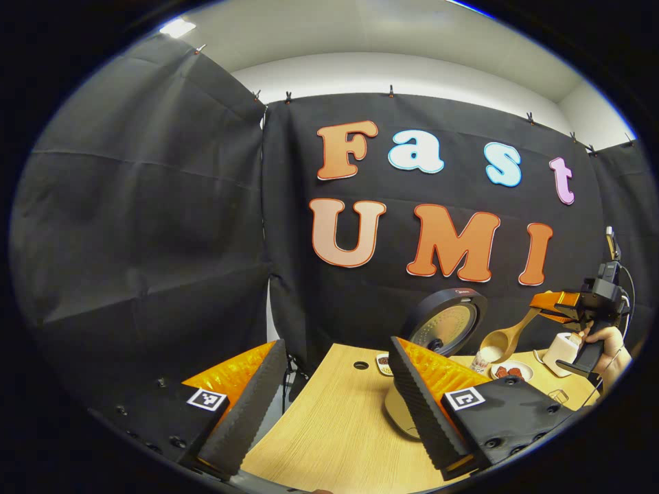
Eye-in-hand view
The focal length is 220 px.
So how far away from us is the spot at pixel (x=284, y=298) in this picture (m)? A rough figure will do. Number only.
1.05
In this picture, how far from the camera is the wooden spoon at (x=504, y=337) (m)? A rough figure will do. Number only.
0.29
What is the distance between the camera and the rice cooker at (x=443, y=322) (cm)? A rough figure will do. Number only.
43
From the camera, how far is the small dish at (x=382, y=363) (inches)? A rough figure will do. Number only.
28
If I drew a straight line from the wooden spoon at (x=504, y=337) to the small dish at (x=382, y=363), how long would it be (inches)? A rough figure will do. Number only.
21
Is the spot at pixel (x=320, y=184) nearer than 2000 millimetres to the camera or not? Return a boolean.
True
